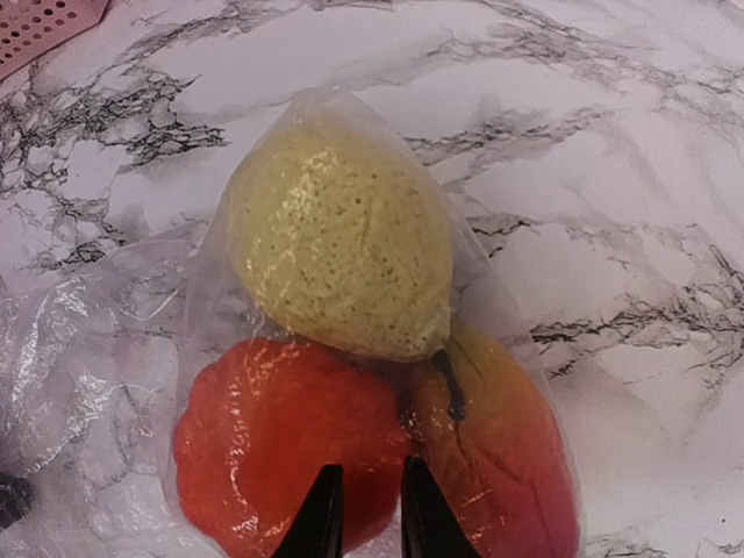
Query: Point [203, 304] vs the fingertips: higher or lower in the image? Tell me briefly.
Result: Point [203, 304] is higher in the image.
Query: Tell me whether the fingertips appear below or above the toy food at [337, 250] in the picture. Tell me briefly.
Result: The fingertips appear below the toy food at [337, 250] in the picture.
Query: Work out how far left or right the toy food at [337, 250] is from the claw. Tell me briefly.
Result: For the toy food at [337, 250]: 0.009 m to the left.
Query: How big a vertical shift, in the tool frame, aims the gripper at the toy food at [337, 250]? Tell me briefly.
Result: 0.044 m up.
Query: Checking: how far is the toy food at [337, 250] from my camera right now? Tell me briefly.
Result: Looks like 0.111 m.
